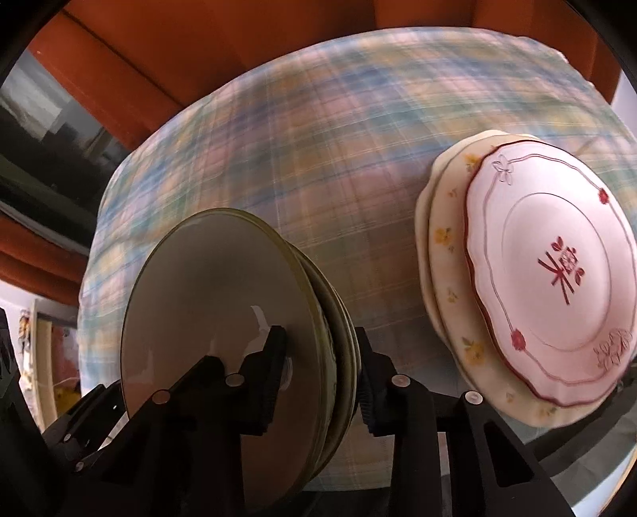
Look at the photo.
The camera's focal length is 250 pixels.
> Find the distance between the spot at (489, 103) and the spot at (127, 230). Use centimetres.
Approximately 51.5 centimetres.
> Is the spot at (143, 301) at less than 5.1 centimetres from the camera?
No
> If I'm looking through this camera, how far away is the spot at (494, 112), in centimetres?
Close to 17.3 centimetres.
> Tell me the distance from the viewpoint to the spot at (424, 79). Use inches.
Somewhere near 8.4 inches.
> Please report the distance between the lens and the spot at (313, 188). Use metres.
0.203 metres from the camera.
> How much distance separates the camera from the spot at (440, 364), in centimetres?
Close to 13.4 centimetres.
